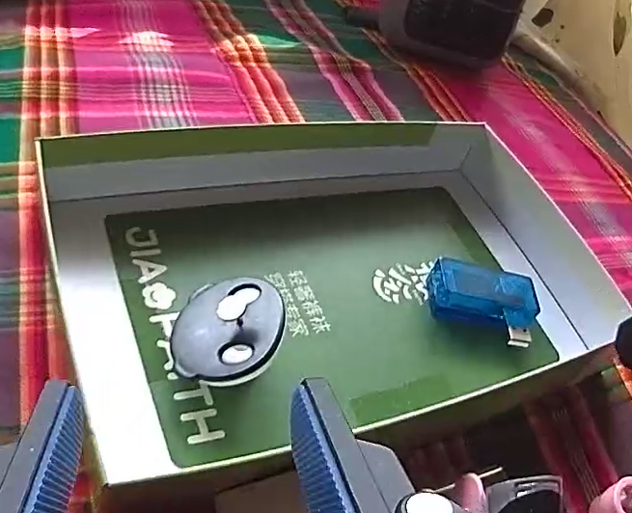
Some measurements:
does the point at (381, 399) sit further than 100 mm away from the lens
yep
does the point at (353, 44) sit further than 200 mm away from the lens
yep
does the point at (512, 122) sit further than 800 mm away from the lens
nope
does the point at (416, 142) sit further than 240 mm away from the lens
yep
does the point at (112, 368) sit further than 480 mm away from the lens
nope
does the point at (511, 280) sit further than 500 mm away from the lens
nope
